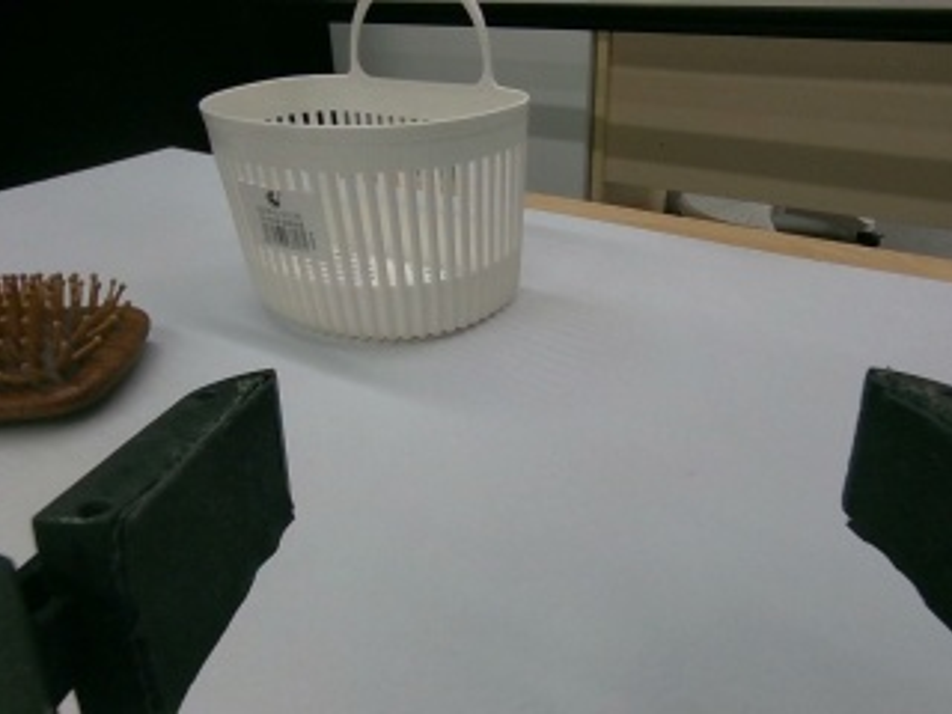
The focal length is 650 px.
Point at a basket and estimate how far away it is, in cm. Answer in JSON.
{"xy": [370, 162], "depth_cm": 25.6}
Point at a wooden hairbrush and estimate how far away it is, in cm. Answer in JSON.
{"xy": [10, 349], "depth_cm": 24.8}
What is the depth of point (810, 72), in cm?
123.4
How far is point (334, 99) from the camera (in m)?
0.364
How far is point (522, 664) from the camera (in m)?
0.165
